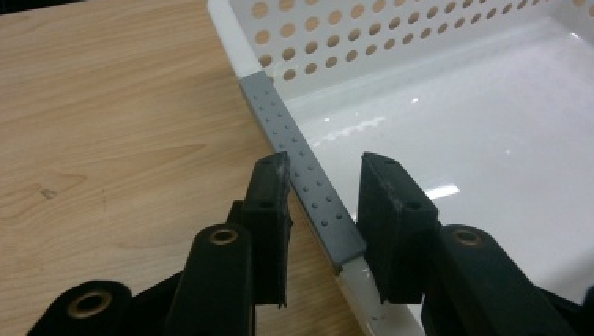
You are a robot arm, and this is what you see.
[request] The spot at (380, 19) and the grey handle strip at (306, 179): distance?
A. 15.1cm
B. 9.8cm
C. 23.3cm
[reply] A.
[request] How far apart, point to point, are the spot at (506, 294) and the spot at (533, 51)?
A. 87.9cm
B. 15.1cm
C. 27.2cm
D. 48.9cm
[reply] C.
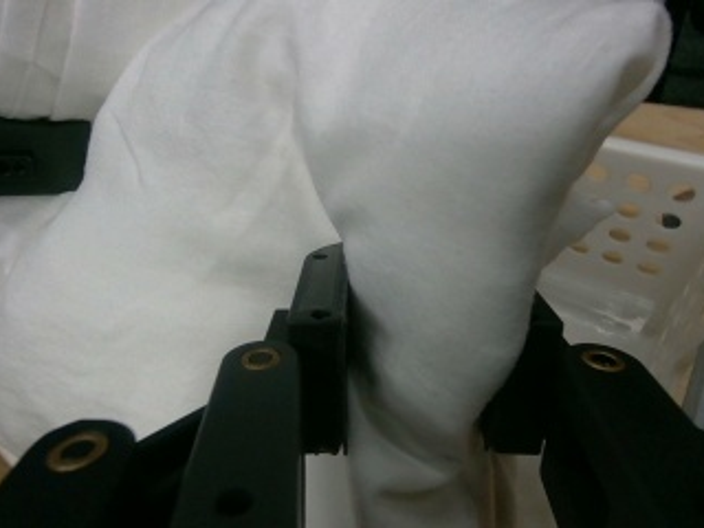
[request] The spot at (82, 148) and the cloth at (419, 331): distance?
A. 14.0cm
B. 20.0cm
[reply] A.
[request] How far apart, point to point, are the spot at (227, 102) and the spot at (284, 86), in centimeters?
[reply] 1.7cm
